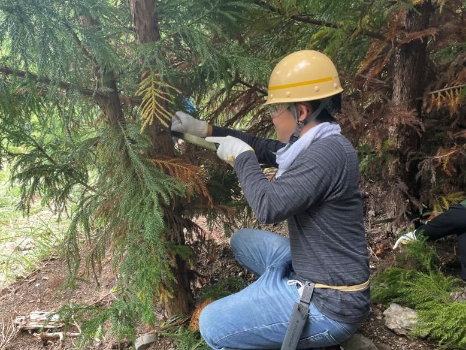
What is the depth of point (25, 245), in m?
4.715
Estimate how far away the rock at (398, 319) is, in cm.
240.0
